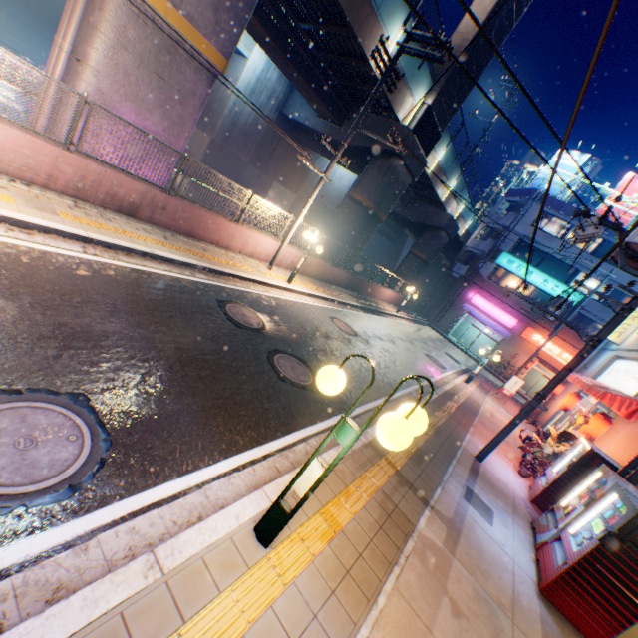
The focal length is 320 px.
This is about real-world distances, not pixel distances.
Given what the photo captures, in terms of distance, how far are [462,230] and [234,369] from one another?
118 ft

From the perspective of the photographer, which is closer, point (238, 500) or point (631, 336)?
point (238, 500)

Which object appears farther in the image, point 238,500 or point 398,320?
point 398,320

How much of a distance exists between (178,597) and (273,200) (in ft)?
88.3

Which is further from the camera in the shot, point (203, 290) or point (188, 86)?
point (188, 86)

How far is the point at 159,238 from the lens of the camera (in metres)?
8.87

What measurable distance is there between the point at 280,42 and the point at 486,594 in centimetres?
1931

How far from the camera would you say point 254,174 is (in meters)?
23.7

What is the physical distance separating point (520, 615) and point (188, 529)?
4.98 m

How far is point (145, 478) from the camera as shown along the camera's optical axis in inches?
133

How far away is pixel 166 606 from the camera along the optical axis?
244 cm

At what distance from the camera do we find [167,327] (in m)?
5.93

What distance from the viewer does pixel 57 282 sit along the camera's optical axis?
5.20 metres

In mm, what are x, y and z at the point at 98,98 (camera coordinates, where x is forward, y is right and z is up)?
(8156, -5646, 5646)

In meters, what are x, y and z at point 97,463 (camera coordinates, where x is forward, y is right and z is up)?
(3.23, -2.24, -1.46)

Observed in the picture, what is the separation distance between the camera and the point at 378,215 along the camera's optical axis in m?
20.5

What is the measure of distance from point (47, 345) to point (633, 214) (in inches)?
1567

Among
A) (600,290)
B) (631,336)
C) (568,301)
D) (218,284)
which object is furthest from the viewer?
(600,290)

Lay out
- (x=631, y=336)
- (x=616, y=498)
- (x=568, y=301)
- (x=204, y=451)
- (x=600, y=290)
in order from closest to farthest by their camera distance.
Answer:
(x=204, y=451) → (x=616, y=498) → (x=631, y=336) → (x=568, y=301) → (x=600, y=290)

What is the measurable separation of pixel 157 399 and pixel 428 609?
4.25 m

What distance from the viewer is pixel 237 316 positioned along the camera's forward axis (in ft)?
26.6

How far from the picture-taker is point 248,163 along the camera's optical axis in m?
22.8

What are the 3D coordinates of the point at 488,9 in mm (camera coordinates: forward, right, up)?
(16109, 8583, 15631)
